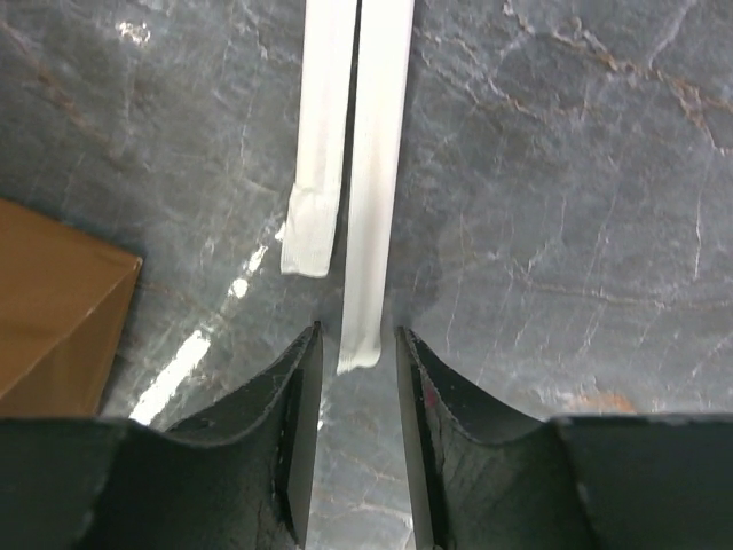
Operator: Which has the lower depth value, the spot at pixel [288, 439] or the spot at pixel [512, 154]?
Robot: the spot at pixel [288, 439]
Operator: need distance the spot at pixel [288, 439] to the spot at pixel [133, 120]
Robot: roughly 0.096 meters
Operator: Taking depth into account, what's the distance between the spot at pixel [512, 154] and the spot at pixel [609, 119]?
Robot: roughly 0.027 meters
